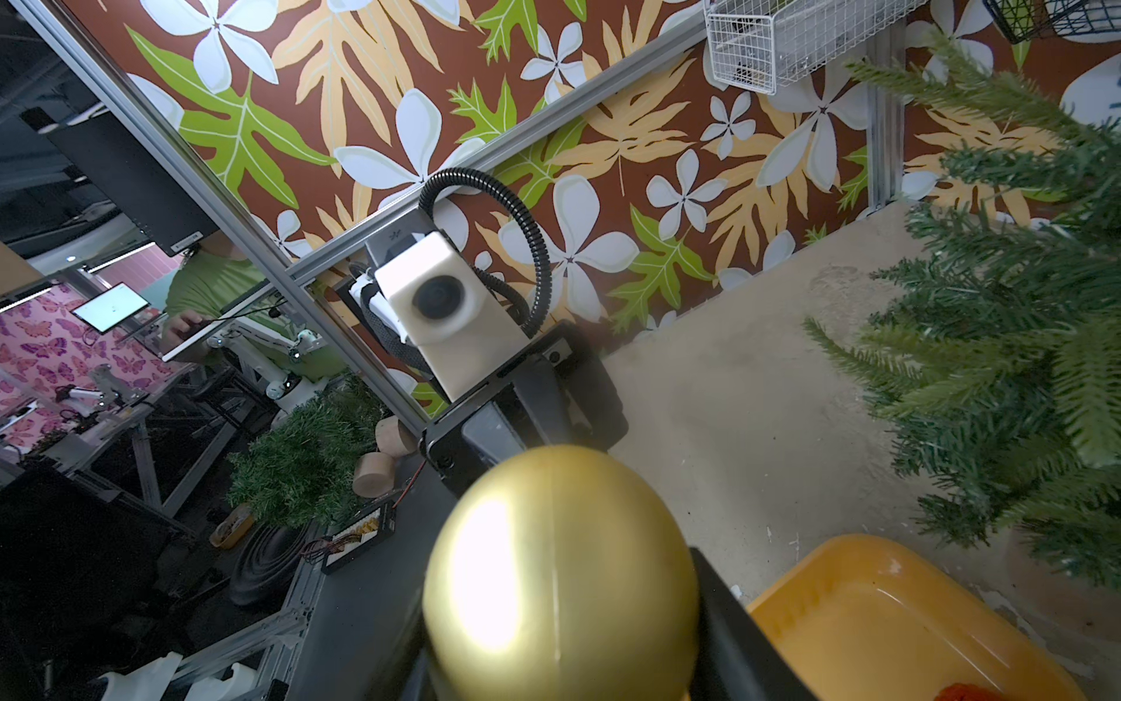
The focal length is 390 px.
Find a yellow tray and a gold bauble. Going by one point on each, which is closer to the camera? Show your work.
Yellow tray: at (877, 629), depth: about 33.8 cm
Gold bauble: at (562, 597), depth: about 6.7 cm
Comparison: 6.7 < 33.8
Closer to the camera: gold bauble
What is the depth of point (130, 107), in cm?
49.3
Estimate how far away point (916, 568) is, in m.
0.314
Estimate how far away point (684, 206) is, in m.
0.726
